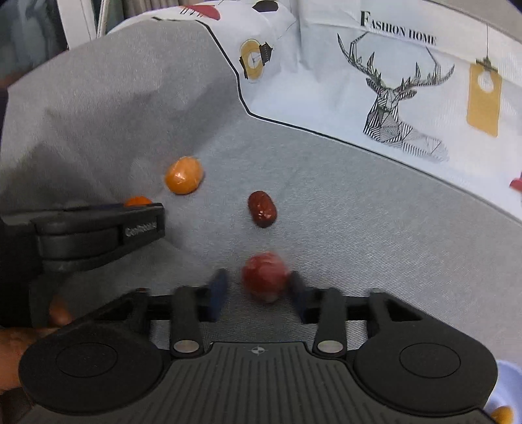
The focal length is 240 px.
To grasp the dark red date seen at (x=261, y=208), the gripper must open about 2 cm.
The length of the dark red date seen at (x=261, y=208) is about 3 cm.
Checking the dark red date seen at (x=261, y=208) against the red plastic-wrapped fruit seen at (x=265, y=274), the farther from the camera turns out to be the dark red date.
